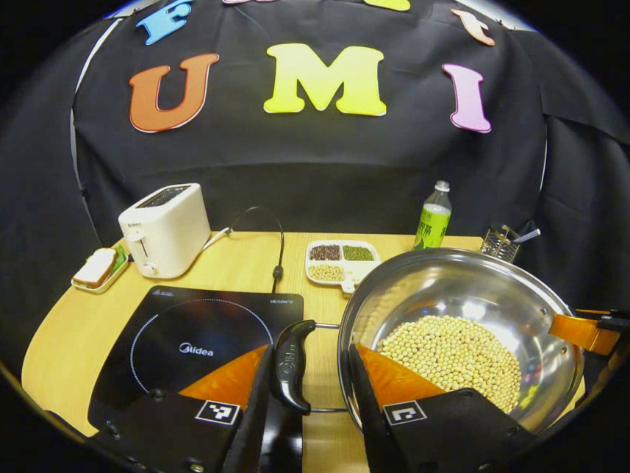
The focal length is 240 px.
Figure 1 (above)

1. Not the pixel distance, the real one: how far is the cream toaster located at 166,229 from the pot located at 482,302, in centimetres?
Close to 50.0 cm.
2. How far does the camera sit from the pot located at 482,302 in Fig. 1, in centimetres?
Close to 22.1 cm.
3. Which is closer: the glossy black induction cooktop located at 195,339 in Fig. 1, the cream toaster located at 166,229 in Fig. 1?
It looks like the glossy black induction cooktop is nearer.
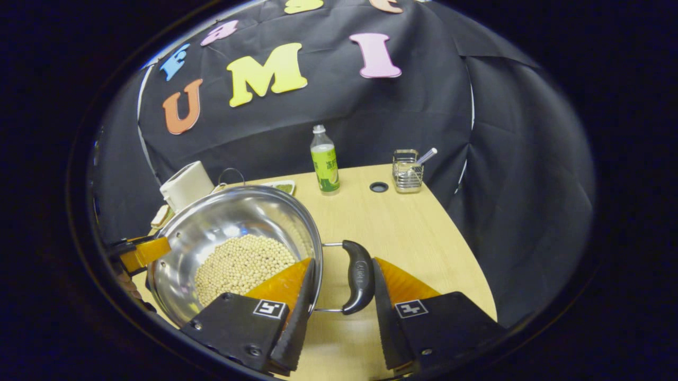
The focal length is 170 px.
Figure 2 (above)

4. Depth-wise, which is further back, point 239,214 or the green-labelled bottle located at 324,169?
The green-labelled bottle located at 324,169 sits farther back.
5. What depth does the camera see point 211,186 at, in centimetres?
About 59.8 cm.
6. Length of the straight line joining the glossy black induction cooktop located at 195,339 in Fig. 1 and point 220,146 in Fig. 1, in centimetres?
My estimate is 55.7 cm.
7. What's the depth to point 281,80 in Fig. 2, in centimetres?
The camera is 51.2 cm from point 281,80 in Fig. 2.
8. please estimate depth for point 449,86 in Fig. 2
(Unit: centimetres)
It's about 47.9 cm away.
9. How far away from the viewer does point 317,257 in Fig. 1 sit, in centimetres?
The camera is 45.6 cm from point 317,257 in Fig. 1.
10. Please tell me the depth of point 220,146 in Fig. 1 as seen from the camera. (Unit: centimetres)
The camera is 57.2 cm from point 220,146 in Fig. 1.
